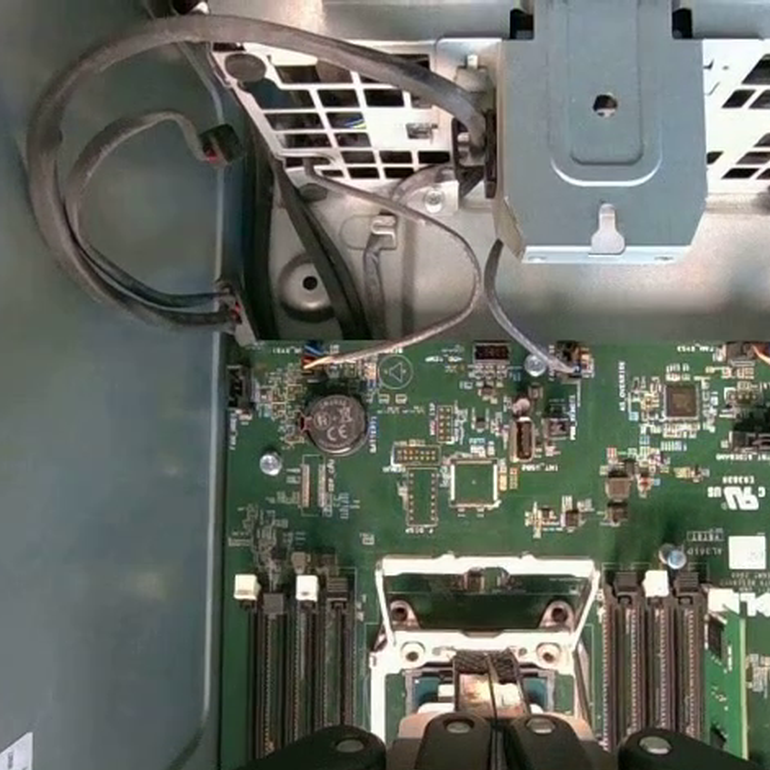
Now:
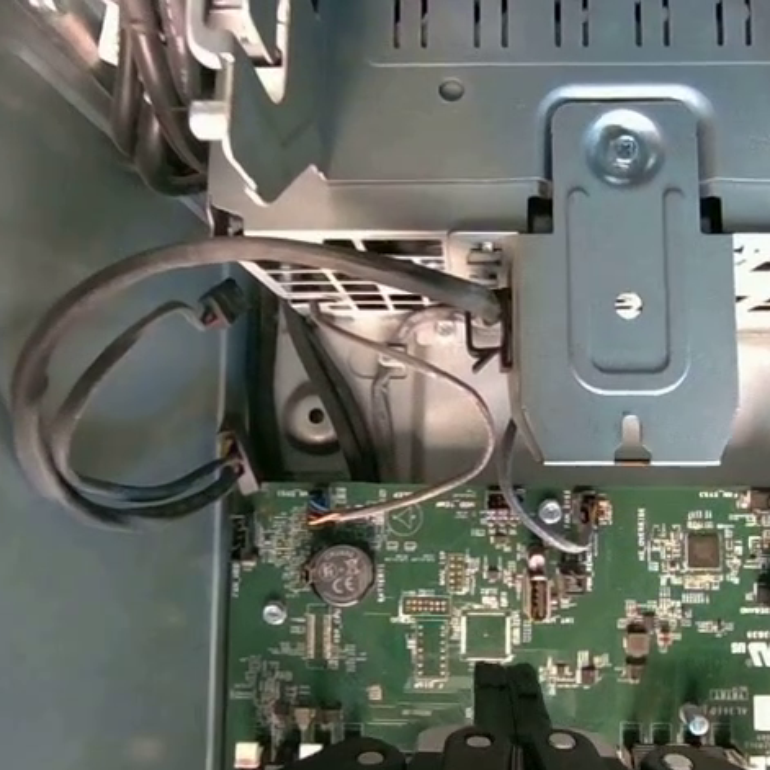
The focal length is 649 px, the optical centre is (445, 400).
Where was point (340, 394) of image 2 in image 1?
[333, 261]
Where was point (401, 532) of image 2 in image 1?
[392, 385]
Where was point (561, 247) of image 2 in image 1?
[541, 51]
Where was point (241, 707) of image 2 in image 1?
[239, 553]
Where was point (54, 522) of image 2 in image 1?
[66, 292]
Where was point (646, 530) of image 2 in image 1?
[627, 382]
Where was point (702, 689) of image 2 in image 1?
[680, 531]
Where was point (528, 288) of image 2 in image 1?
[511, 88]
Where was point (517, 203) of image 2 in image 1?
[500, 15]
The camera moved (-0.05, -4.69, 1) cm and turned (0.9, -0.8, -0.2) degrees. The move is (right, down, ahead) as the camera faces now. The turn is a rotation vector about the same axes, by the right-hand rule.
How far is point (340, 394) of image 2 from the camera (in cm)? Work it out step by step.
Match in image 1: (333, 261)
Lens distortion: small
With the camera's turn undone = (333, 261) rotated by (-0.9, 0.8, 0.2) degrees = (343, 272)
Shift in y = 272 − 394 = -122 px
Pixels from centre = 272 − 400 = -128 px
Depth = (focal length × move down − pixels from centre × move ahead) ÷ shift = (649 × (-4.69) − (-128) × 1) ÷ (-122) = (-3043.81 − (-128)) ÷ (-122) = -2915.81 ÷ (-122) = 23.9 cm
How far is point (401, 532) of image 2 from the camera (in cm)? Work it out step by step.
Match in image 1: (392, 385)
Lens distortion: small
With the camera's turn undone = (392, 385) rotated by (-0.9, 0.8, 0.2) degrees = (401, 395)
Shift in y = 395 − 532 = -137 px
Pixels from centre = 395 − 400 = -5 px
Depth = (focal length × move down − pixels from centre × move ahead) ÷ shift = (649 × (-4.69) − (-5) × 1) ÷ (-137) = (-3043.81 − (-5)) ÷ (-137) = -3038.81 ÷ (-137) = 22.2 cm
